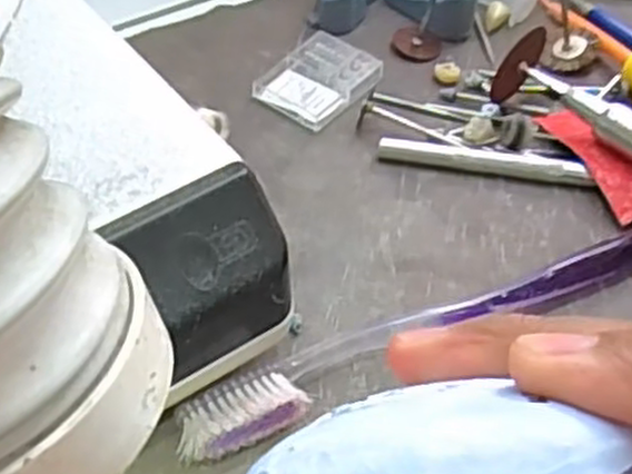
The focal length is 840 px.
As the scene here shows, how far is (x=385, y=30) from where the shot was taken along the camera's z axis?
15.00 inches

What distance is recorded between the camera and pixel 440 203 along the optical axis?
1.033 feet

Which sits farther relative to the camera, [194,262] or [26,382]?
[194,262]

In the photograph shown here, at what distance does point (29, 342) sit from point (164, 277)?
10.3 centimetres

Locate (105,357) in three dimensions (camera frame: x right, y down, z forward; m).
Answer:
(-0.030, 0.017, 0.118)

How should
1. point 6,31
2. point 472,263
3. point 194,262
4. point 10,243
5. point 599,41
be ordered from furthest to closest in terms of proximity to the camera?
point 599,41
point 472,263
point 6,31
point 194,262
point 10,243

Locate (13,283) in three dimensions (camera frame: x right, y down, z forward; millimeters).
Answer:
(-39, 6, 105)

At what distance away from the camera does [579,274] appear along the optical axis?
0.28m

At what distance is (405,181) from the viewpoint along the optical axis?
0.32 m

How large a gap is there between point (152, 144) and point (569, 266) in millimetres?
142

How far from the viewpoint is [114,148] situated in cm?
23.0

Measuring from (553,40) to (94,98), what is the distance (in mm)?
210

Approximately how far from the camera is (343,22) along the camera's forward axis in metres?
0.37

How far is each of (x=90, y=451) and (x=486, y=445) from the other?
0.05 metres

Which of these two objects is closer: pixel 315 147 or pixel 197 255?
pixel 197 255

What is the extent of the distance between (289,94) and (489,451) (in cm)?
25.3

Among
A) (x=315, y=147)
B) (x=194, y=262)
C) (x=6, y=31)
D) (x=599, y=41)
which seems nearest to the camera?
(x=194, y=262)

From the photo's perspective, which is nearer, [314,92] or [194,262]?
[194,262]

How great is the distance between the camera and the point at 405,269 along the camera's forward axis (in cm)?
29.4

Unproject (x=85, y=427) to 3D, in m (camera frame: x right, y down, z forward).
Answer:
(-0.032, 0.026, 0.113)

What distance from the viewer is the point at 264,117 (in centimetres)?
34.2

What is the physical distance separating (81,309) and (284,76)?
0.25m

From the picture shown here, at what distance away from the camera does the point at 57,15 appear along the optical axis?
272 mm
